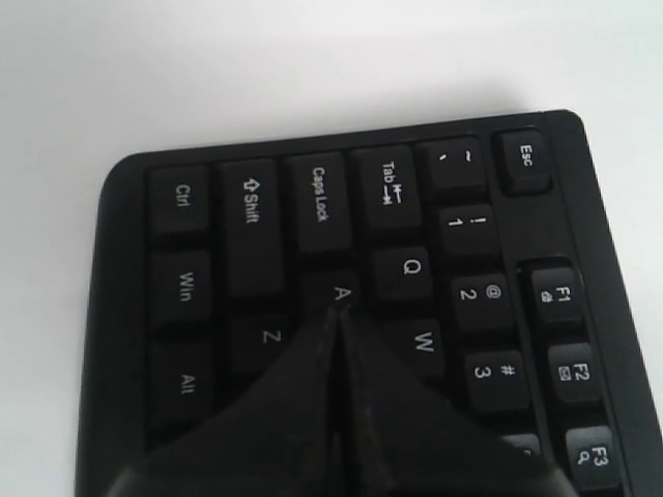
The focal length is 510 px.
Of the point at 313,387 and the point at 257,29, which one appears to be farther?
the point at 257,29

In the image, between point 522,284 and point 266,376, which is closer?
point 266,376

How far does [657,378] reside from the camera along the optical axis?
0.479 feet

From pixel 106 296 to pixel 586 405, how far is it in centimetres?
12.4

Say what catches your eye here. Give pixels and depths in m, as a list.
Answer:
- key [342, 293]: 0.131 m

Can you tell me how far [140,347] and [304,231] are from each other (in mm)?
51

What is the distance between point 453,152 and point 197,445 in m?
0.104

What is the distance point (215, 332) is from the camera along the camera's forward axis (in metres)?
0.130

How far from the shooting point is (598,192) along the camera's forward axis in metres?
0.140

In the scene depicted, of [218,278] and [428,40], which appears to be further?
[428,40]

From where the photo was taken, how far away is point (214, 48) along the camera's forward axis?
0.562ft

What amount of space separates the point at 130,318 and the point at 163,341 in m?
0.012

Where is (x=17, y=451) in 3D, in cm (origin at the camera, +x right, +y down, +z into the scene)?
(-8.4, 6.0, 13.8)

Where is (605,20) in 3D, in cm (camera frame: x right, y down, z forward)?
(9.4, -7.1, 17.7)

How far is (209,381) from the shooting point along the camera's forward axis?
12.6 centimetres

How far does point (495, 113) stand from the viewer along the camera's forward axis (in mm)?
167

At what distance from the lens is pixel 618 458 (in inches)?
4.77

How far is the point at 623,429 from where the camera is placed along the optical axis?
0.123 metres
